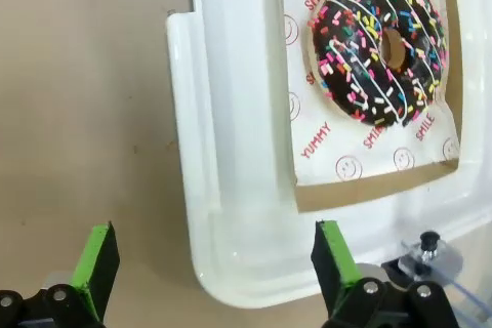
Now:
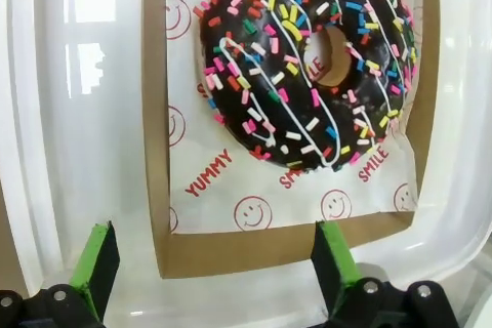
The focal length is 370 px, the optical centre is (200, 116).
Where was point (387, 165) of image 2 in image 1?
[435, 126]
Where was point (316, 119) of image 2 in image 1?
[391, 88]
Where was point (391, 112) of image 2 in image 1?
[434, 81]
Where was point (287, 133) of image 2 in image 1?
[375, 99]
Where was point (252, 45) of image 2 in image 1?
[350, 43]
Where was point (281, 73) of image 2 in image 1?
[368, 59]
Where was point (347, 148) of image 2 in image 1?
[411, 107]
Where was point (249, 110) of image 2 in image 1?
[351, 85]
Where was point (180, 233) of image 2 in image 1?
[301, 185]
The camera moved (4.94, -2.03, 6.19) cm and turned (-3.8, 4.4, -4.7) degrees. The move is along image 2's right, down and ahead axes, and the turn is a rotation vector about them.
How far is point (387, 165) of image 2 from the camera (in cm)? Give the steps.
Match in image 1: (435, 126)
Lens distortion: too large to triangulate
Estimated depth ~ 16.9 cm
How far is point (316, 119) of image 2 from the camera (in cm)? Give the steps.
Match in image 1: (391, 88)
Lens distortion: too large to triangulate
Estimated depth ~ 12.5 cm
